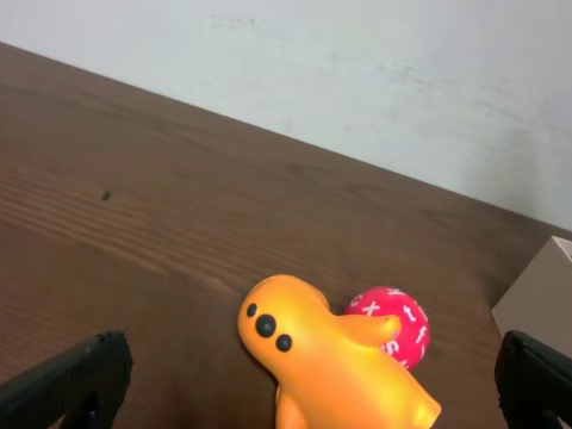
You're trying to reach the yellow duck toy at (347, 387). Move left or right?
Right
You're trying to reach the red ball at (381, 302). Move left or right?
Right
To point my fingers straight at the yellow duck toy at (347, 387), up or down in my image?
Down
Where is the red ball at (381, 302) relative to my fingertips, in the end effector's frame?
Right by 0.054 m; down by 0.104 m; forward by 0.150 m
